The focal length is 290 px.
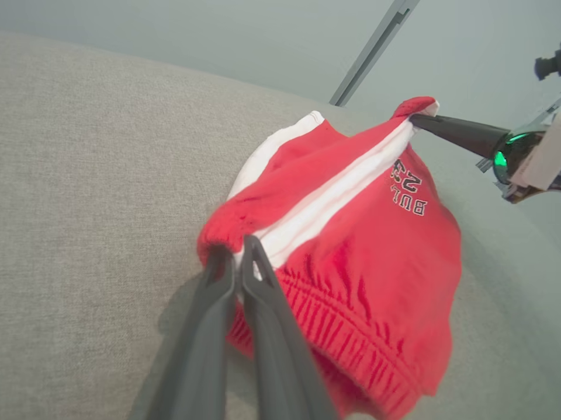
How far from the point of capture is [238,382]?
0.14m

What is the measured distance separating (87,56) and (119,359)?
0.29 meters

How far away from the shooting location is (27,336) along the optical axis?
102 mm

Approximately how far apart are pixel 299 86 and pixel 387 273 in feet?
2.17

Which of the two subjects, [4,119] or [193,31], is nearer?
[4,119]

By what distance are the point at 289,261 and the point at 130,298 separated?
82mm

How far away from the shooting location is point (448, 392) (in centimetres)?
19.9

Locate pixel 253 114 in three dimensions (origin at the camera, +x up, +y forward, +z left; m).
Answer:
(0.104, 0.315, 0.030)

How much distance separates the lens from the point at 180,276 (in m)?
0.15

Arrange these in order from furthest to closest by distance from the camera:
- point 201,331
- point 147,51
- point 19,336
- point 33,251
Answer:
point 147,51
point 33,251
point 19,336
point 201,331

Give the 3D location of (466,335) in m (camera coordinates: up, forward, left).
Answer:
(-0.102, 0.241, -0.149)

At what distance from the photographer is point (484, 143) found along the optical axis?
0.26 metres

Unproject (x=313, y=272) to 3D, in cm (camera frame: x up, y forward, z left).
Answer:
(-3.2, 14.7, -1.6)

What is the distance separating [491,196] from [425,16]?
0.47 metres

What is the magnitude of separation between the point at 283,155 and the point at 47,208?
176 millimetres

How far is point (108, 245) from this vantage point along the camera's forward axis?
141mm

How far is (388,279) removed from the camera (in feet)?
0.59

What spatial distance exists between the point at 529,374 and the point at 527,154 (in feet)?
0.62

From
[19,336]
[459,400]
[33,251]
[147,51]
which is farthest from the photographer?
[147,51]

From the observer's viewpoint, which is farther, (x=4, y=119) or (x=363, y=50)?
(x=363, y=50)

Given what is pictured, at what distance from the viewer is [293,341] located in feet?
0.21

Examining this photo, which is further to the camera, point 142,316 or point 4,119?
point 4,119

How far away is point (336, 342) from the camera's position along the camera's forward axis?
0.12 m
